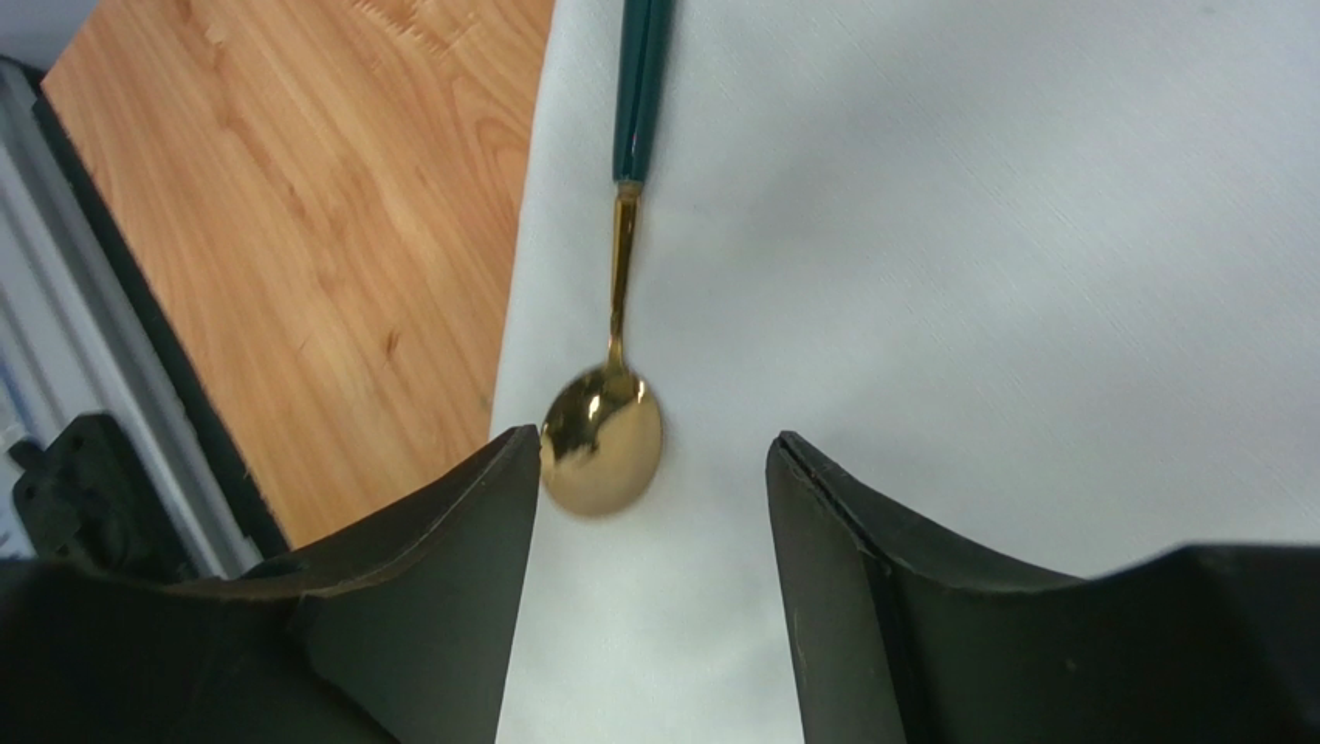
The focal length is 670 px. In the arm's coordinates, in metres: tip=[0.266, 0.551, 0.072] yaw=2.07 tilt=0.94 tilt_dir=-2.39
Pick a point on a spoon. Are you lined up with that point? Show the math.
Spoon: at (603, 433)
Spot straight below the gripper: (711, 429)
Offset right in the picture ≈ -0.026 m
Offset up in the picture ≈ 0.000 m
Picture right, in the arm's axes = (cos(yaw), sin(yaw)) = (cos(2.07), sin(2.07)) = (-0.479, 0.878)
Picture up, in the arm's axes = (-sin(yaw), cos(yaw)) = (-0.878, -0.479)
Move = offset right × picture right + offset up × picture up = -0.026 × (-0.479, 0.878) + 0.000 × (-0.878, -0.479) = (0.012, -0.023) m
Target = tip + move = (0.266, 0.551) + (0.012, -0.023) = (0.278, 0.528) m
Distance to move = √(0.012² + (-0.023)²) = 0.026 m
Lined up (within 0.02 m)? 0.026 ≥ 0.02, so no
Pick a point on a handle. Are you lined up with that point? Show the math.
Handle: at (634, 76)
Spot straight below the gripper: (711, 429)
Offset right in the picture ≈ -0.020 m
Offset up in the picture ≈ 0.108 m
Picture right, in the arm's axes = (cos(yaw), sin(yaw)) = (cos(2.07), sin(2.07)) = (-0.479, 0.878)
Picture up, in the arm's axes = (-sin(yaw), cos(yaw)) = (-0.878, -0.479)
Move = offset right × picture right + offset up × picture up = -0.020 × (-0.479, 0.878) + 0.108 × (-0.878, -0.479) = (-0.085, -0.069) m
Target = tip + move = (0.266, 0.551) + (-0.085, -0.069) = (0.181, 0.482) m
Distance to move = √((-0.085)² + (-0.069)²) = 0.109 m
Lined up (within 0.02 m)? 0.109 ≥ 0.02, so no
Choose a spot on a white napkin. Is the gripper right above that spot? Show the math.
White napkin: at (978, 264)
Spot straight below the gripper: (711, 429)
Offset right in the picture ≈ 0.075 m
Offset up in the picture ≈ 0.046 m
Picture right, in the arm's axes = (cos(yaw), sin(yaw)) = (cos(2.07), sin(2.07)) = (-0.479, 0.878)
Picture up, in the arm's axes = (-sin(yaw), cos(yaw)) = (-0.878, -0.479)
Move = offset right × picture right + offset up × picture up = 0.075 × (-0.479, 0.878) + 0.046 × (-0.878, -0.479) = (-0.076, 0.044) m
Target = tip + move = (0.266, 0.551) + (-0.076, 0.044) = (0.190, 0.595) m
Distance to move = √((-0.076)² + 0.044²) = 0.088 m
Lined up (within 0.02 m)? 0.088 ≥ 0.02, so no
